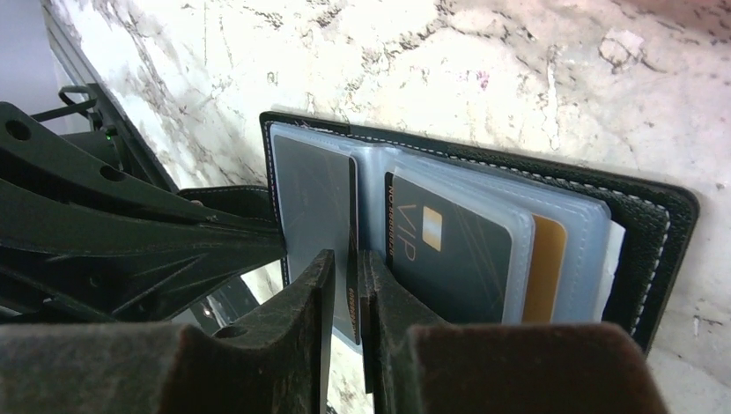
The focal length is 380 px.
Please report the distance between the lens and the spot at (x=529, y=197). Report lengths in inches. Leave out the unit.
3.7
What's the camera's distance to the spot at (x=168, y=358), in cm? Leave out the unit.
3.2
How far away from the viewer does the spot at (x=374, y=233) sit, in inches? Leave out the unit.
5.6
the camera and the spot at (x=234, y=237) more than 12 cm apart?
Yes.
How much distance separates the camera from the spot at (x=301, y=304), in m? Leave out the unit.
0.089
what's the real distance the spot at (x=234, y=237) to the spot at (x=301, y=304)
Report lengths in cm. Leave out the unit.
9.6
